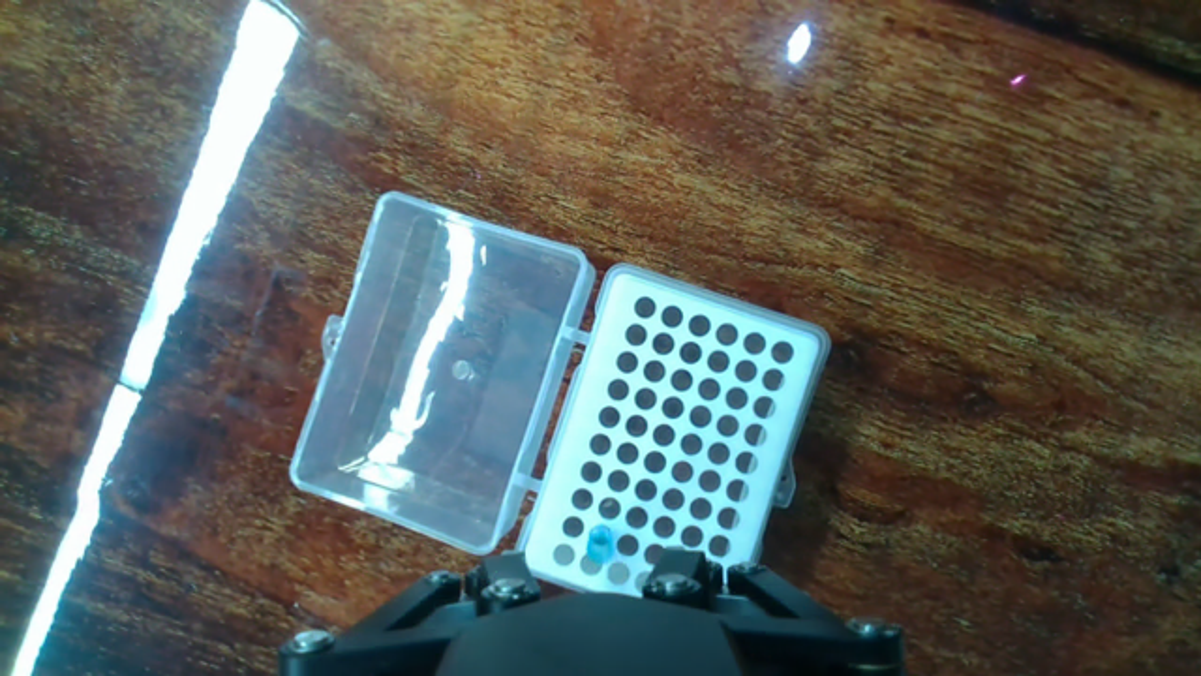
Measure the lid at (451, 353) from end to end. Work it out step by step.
Physical size ~ 12.8 cm
Edges: (398, 523), (492, 225)
Apparent size = sqrt((492 - 398)**2 + (523 - 225)**2) = 312 px
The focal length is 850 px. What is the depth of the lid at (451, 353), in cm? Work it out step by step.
Depth = focal length * physical size / apparent size = 850 * 12.8 / 312 = 34.9 cm
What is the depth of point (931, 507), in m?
0.36
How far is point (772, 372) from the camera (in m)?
0.31
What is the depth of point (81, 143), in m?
0.37
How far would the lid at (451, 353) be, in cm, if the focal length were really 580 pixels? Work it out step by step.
Depth = focal length * physical size / apparent size = 580 * 12.8 / 312 = 23.8 cm
